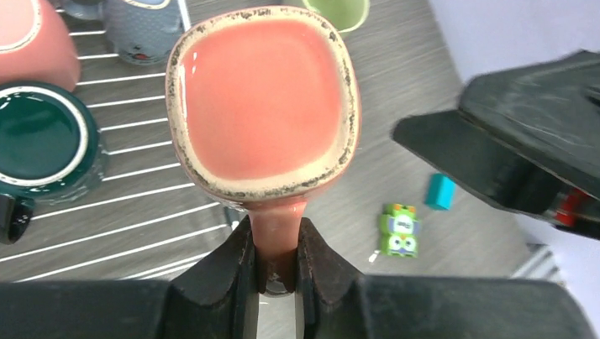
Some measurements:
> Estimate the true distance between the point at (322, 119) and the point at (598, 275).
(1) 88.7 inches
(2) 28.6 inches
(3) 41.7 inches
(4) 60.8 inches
(2)
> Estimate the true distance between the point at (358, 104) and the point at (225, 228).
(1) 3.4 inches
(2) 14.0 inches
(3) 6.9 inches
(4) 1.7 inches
(2)
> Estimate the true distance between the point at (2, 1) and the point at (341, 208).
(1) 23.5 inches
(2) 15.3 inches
(2)
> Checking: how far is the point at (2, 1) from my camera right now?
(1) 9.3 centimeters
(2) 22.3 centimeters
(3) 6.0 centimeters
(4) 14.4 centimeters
(2)
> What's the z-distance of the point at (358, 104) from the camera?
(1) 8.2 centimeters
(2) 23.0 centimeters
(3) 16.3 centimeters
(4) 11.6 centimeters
(1)
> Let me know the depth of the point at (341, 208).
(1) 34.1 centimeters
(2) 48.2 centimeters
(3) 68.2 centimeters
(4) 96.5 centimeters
(2)
